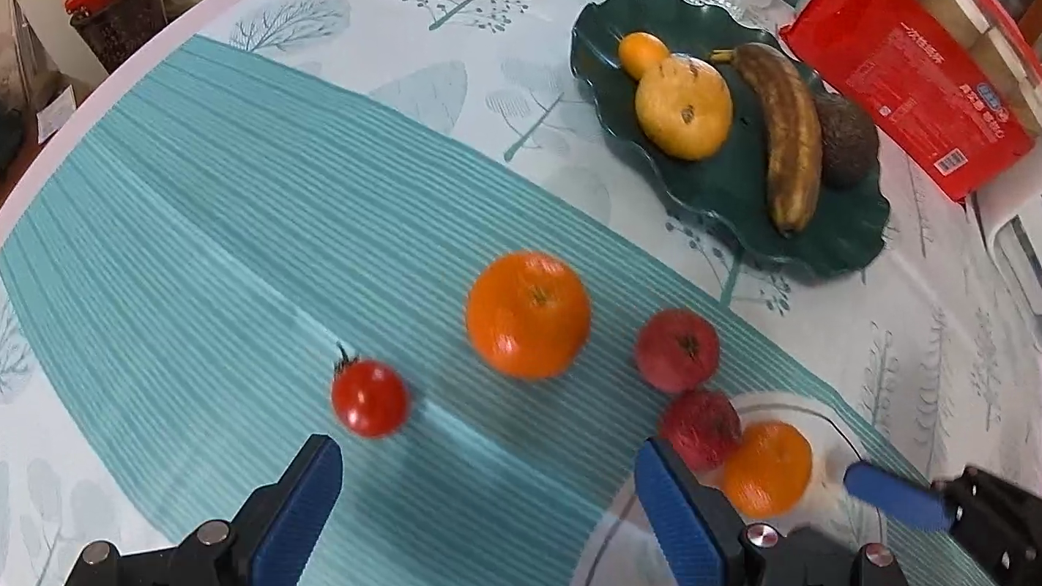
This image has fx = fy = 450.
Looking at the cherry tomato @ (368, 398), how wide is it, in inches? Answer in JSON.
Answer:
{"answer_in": 1.1}
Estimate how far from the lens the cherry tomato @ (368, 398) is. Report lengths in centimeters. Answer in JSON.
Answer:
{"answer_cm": 14.7}
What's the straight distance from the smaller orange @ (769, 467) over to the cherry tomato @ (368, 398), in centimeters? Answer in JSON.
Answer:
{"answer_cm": 15.0}
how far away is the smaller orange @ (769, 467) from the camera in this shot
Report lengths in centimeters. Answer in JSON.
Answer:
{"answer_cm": 14.0}
